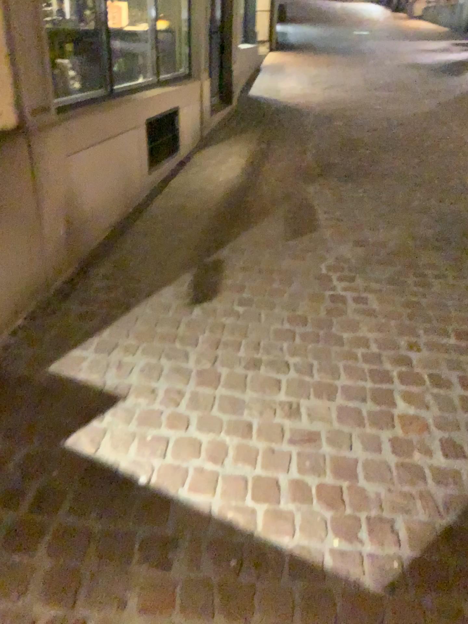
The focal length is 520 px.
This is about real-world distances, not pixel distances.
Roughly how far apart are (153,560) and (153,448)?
1.18 ft

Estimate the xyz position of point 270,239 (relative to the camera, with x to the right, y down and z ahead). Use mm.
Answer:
(212, -374, 2938)

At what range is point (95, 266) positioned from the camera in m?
2.58

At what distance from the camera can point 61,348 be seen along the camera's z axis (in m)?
1.99

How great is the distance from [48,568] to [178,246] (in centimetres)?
183

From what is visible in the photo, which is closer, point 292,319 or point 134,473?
point 134,473

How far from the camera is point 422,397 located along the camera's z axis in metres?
1.86

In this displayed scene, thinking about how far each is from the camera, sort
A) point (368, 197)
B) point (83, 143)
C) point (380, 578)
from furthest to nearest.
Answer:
1. point (368, 197)
2. point (83, 143)
3. point (380, 578)

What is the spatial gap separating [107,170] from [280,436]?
5.87 ft

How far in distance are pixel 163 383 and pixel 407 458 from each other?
0.85 m

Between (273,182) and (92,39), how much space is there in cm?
150

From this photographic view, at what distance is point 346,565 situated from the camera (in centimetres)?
129

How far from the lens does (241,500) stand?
4.74 ft

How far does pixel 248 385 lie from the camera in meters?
1.86

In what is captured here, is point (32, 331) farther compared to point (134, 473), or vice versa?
point (32, 331)

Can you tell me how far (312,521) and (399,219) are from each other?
90.9 inches

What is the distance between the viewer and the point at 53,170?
2.22m

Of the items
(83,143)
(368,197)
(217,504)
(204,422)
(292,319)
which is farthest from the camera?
(368,197)

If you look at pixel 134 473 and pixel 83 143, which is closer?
pixel 134 473

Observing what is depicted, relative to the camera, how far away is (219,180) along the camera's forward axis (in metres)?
3.74

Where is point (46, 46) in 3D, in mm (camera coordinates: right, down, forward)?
(-906, -1256, 2527)

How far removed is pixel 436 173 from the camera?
4035 millimetres

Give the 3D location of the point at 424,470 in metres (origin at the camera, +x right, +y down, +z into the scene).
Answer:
(0.58, 0.50, 1.57)
